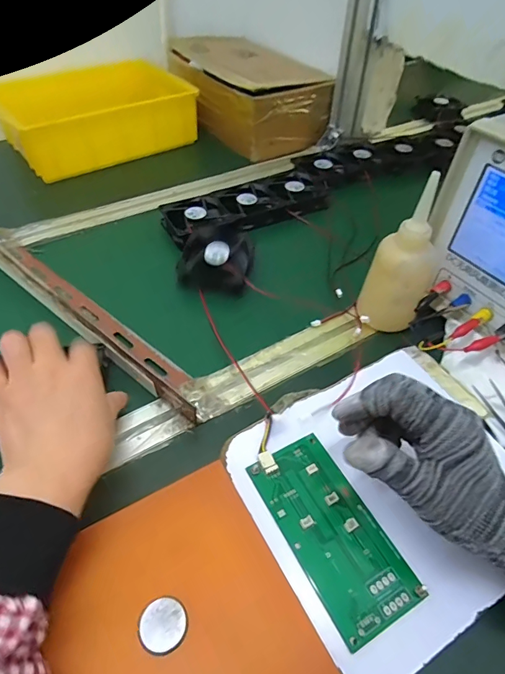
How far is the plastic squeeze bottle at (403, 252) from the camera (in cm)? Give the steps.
Edge pixels: (439, 172), (378, 330)
True size ≈ 17.0 cm
Size in the image = √((439 − 378)² + (330 − 172)²) = 169 px
Focal length ≈ 430 px
Depth = focal length × true size ÷ size in the image = 430 × 17.0 ÷ 169 = 43.3 cm
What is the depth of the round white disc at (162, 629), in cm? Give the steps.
Edge pixels: (162, 597), (162, 655)
True size ≈ 3.6 cm
Size in the image = 655 − 597 = 58 px
Depth = focal length × true size ÷ size in the image = 430 × 3.6 ÷ 58 = 26.7 cm
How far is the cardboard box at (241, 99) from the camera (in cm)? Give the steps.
Edge pixels: (168, 59), (326, 128)
True size ≈ 31.4 cm
Size in the image = √((326 − 168)² + (128 − 59)²) = 172 px
Depth = focal length × true size ÷ size in the image = 430 × 31.4 ÷ 172 = 78.5 cm
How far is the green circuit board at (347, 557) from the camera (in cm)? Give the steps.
Edge pixels: (281, 448), (388, 627)
True size ≈ 15.0 cm
Size in the image = √((388 − 281)² + (627 − 448)²) = 209 px
Depth = focal length × true size ÷ size in the image = 430 × 15.0 ÷ 209 = 30.9 cm
